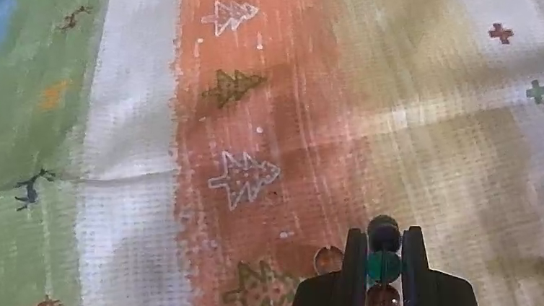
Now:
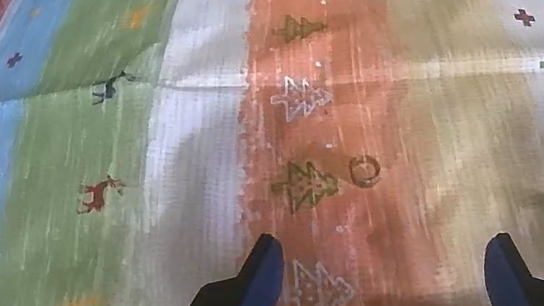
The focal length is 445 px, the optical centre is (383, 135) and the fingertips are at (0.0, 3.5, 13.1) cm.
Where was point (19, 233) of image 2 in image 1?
out of view
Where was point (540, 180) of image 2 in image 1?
[541, 242]
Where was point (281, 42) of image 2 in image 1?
[213, 108]
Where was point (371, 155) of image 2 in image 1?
[335, 242]
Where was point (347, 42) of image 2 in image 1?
[291, 97]
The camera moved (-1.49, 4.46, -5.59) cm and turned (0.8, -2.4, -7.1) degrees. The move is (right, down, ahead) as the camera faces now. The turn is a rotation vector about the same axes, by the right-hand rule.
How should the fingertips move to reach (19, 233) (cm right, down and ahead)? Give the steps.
Match in image 1: out of view, so can't triangulate
Estimated depth ≈ 21.8 cm
Right of the camera ≈ -24.3 cm
Down from the camera ≈ 6.5 cm
From the fingertips = (right, down, depth) − fingertips = (-24.3, 6.5, 21.8) − (0.0, 3.5, 13.1) = (-24.3, 3.0, 8.7) cm
If I closed now, would that point be between the fingertips? no
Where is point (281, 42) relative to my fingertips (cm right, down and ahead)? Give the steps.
Match in image 1: (213, 108)
Lens distortion: small
Corrected for the turn = (213, 108) rotated by (-0.8, 2.4, 7.1) degrees = (238, 95)
Shift in y = 95 − 42 = 53 px
Pixels from centre = 95 − 135 = -40 px
Depth = (focal length × move down − pixels from centre × move ahead) / shift = (445 × 4.46 − (-40) × (-5.59)) / 53 = (1984.7 − 223.6) / 53 = 1761.1 / 53 = 33.2 cm
Right of the camera ≈ -7.9 cm
Down from the camera ≈ -7.2 cm
From the fingertips = (right, down, depth) − fingertips = (-7.9, -7.2, 33.2) − (0.0, 3.5, 13.1) = (-7.9, -10.7, 20.1) cm
If I closed now, would that point be between the fingertips? no
